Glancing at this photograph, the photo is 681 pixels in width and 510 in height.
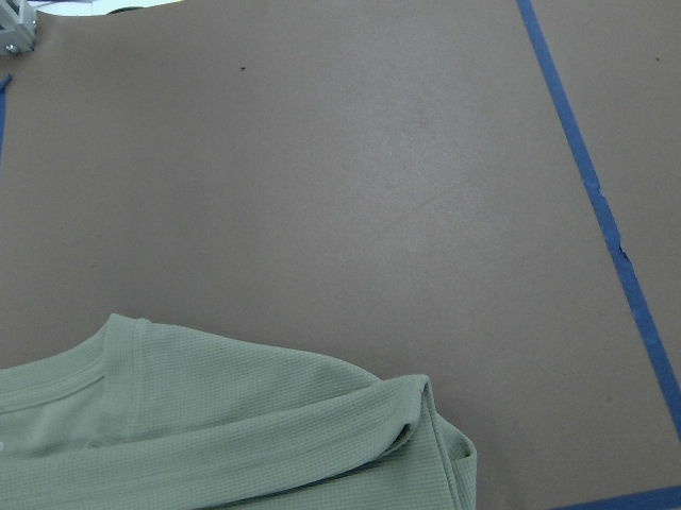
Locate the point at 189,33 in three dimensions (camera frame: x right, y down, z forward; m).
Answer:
(-0.117, -0.170, 0.380)

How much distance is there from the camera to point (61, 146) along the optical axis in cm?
35.1

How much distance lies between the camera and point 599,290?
0.29 metres

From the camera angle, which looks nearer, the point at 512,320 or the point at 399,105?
the point at 512,320

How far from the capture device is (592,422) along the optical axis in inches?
10.49

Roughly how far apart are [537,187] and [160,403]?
0.27 metres

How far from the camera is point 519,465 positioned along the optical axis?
0.858 feet

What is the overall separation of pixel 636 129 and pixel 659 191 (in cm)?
4.7

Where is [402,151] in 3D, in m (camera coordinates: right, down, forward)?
(0.041, -0.069, 0.332)

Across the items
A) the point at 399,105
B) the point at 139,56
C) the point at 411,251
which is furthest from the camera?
the point at 139,56

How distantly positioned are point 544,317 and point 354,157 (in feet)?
0.51

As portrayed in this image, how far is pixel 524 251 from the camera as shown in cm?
30.3

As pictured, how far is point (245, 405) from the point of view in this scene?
0.28 metres

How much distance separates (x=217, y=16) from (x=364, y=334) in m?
0.28

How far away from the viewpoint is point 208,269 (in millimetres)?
311

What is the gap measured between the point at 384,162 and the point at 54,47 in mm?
277

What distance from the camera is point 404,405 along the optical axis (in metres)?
0.27

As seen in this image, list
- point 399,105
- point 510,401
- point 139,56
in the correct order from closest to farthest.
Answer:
1. point 510,401
2. point 399,105
3. point 139,56

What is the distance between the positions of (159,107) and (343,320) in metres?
0.21

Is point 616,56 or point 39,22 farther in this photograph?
point 39,22

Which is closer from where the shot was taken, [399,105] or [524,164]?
[524,164]

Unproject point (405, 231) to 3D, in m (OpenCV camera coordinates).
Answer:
(0.041, -0.014, 0.312)

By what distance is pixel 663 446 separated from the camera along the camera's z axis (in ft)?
0.85
